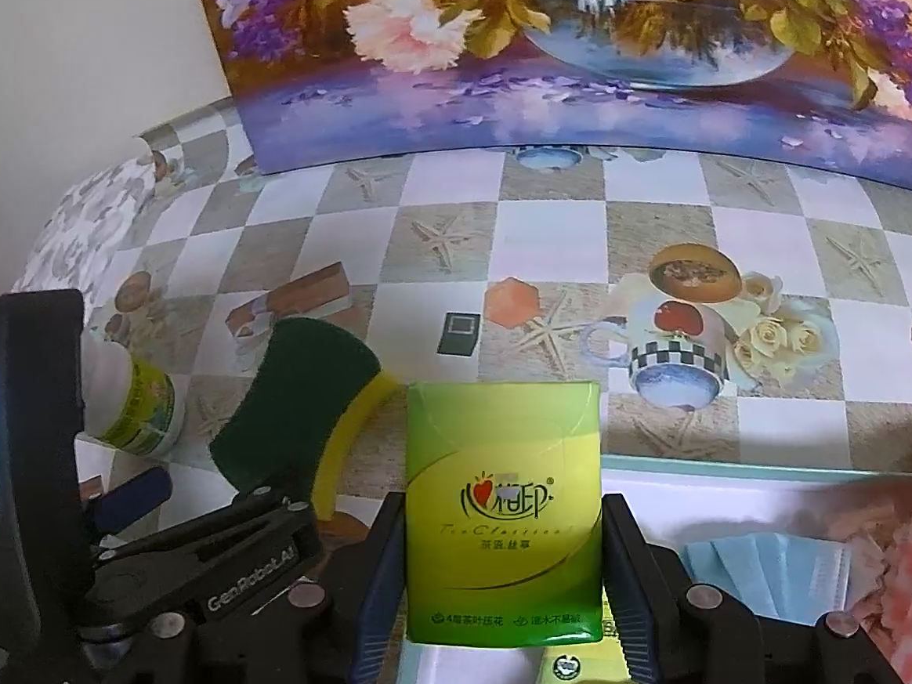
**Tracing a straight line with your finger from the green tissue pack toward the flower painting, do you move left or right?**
Right

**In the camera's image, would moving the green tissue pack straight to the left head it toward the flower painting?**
No

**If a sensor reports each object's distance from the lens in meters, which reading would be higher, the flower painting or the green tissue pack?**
The flower painting

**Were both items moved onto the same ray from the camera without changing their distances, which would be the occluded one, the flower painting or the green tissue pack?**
The flower painting

